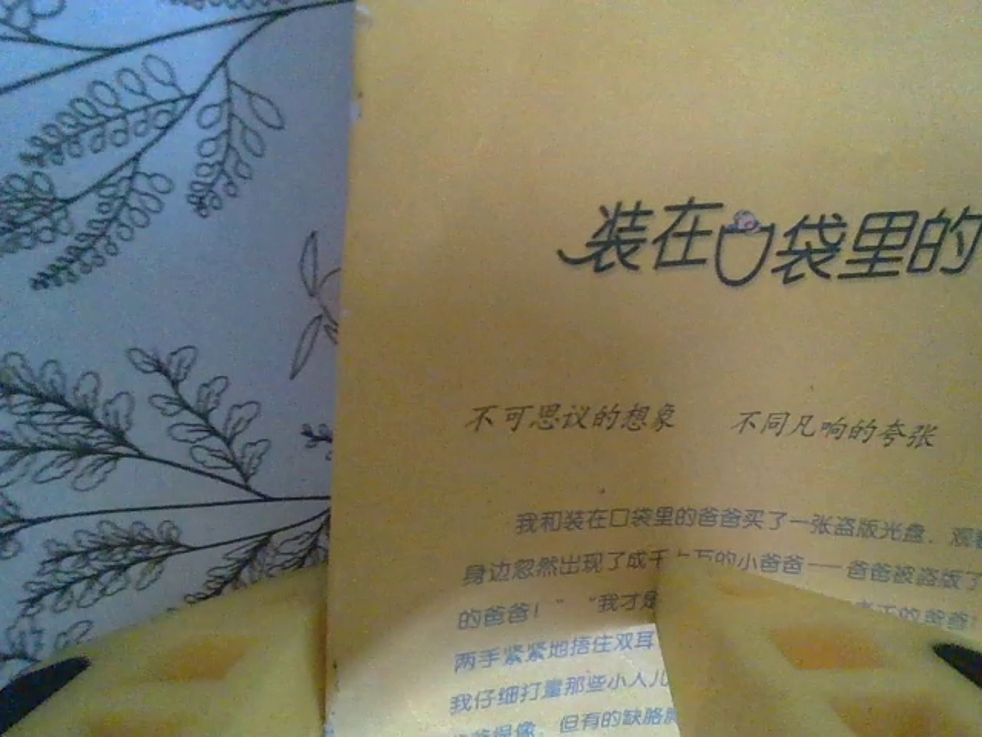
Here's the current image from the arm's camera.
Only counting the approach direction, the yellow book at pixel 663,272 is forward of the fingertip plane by 0.006 m.
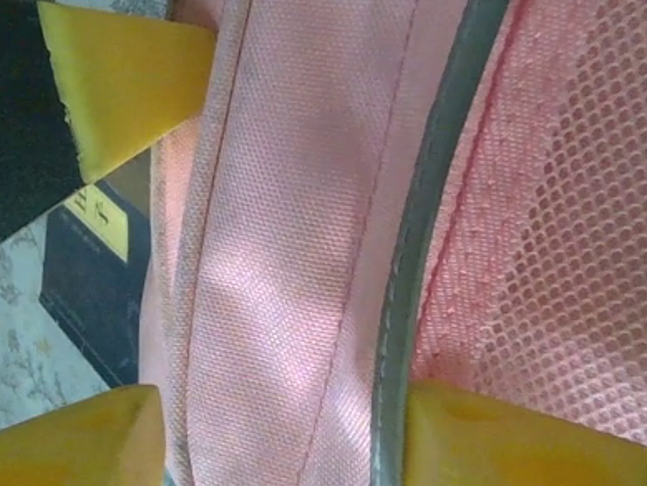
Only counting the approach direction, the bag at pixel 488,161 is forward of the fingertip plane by 0.031 m.
